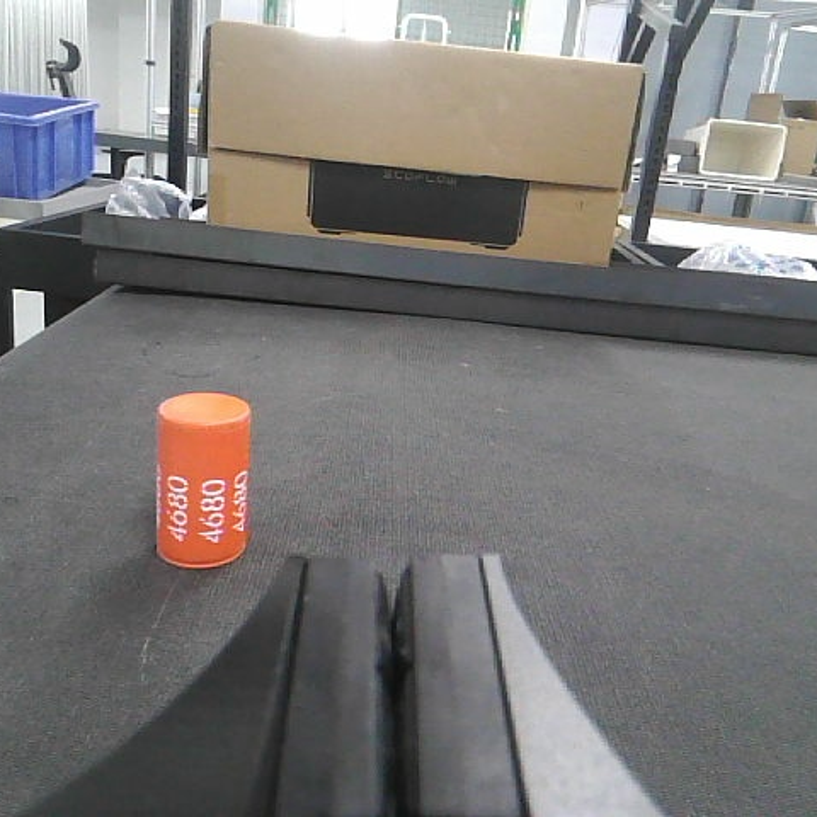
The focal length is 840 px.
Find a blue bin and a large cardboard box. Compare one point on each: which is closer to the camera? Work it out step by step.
Blue bin: pixel (36, 154), depth ≈ 154.5 cm
Large cardboard box: pixel (422, 143), depth ≈ 91.9 cm
Depths: 91.9 < 154.5
Answer: large cardboard box
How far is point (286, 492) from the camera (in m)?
0.513
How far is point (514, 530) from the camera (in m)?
0.498
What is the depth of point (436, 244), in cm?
95.9
